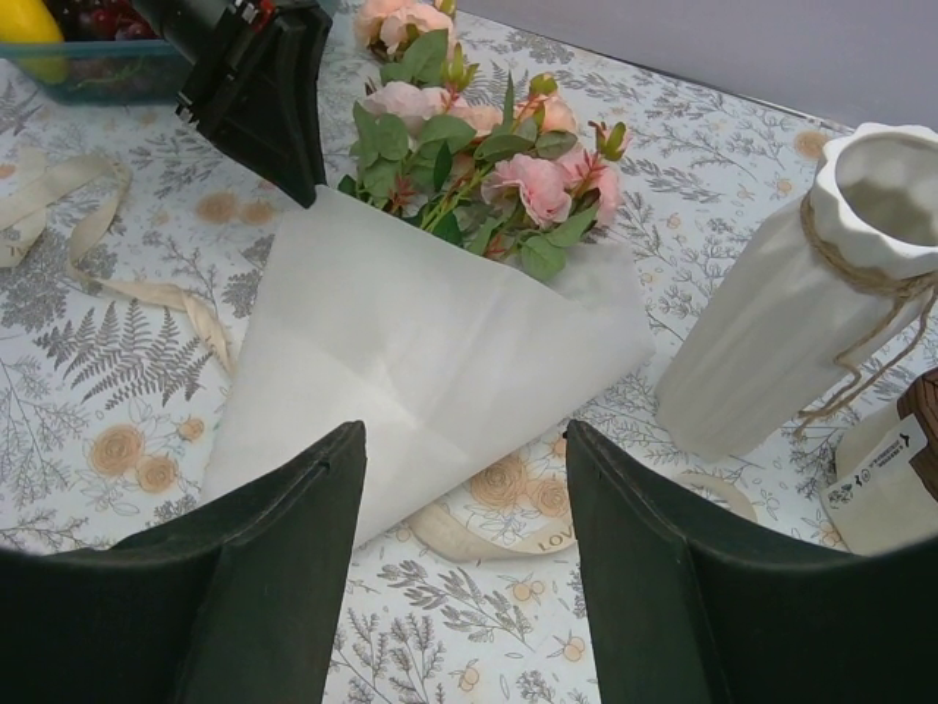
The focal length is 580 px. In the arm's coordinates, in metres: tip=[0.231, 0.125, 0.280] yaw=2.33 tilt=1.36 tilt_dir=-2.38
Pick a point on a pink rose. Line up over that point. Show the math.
Pink rose: pixel (535, 179)
Spot straight below the gripper: (483, 573)
Offset right in the picture: about 0.045 m
Offset up in the picture: about 0.284 m
Picture right, in the arm's axes = (cos(yaw), sin(yaw)) = (cos(2.33), sin(2.33)) = (-0.688, 0.725)
Picture up, in the arm's axes = (-sin(yaw), cos(yaw)) = (-0.725, -0.688)
Move = offset right * picture right + offset up * picture up = 0.045 * (-0.688, 0.725) + 0.284 * (-0.725, -0.688) = (-0.237, -0.163) m
Goal = tip + move = (0.231, 0.125) + (-0.237, -0.163) = (-0.006, -0.038) m
Length of the move = sqrt((-0.237)^2 + (-0.163)^2) = 0.288 m
Lined up before the move (within 0.02 m)? 0.288 >= 0.02, so no
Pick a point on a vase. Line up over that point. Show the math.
Vase: pixel (754, 363)
Spot straight below the gripper: (483, 573)
Offset right in the picture: about 0.144 m
Offset up in the picture: about 0.084 m
Picture right, in the arm's axes = (cos(yaw), sin(yaw)) = (cos(2.33), sin(2.33)) = (-0.688, 0.725)
Picture up, in the arm's axes = (-sin(yaw), cos(yaw)) = (-0.725, -0.688)
Move = offset right * picture right + offset up * picture up = 0.144 * (-0.688, 0.725) + 0.084 * (-0.725, -0.688) = (-0.160, 0.047) m
Goal = tip + move = (0.231, 0.125) + (-0.160, 0.047) = (0.071, 0.172) m
Length of the move = sqrt((-0.160)^2 + 0.047^2) = 0.167 m
Lined up before the move (within 0.02 m)? 0.167 >= 0.02, so no
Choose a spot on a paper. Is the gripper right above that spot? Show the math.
Paper: pixel (389, 329)
Spot straight below the gripper: (483, 573)
Offset right in the picture: about -0.060 m
Offset up in the picture: about 0.146 m
Picture right, in the arm's axes = (cos(yaw), sin(yaw)) = (cos(2.33), sin(2.33)) = (-0.688, 0.725)
Picture up, in the arm's axes = (-sin(yaw), cos(yaw)) = (-0.725, -0.688)
Move = offset right * picture right + offset up * picture up = -0.060 * (-0.688, 0.725) + 0.146 * (-0.725, -0.688) = (-0.065, -0.144) m
Goal = tip + move = (0.231, 0.125) + (-0.065, -0.144) = (0.166, -0.019) m
Length of the move = sqrt((-0.065)^2 + (-0.144)^2) = 0.158 m
Lined up (within 0.02 m)? 0.158 >= 0.02, so no
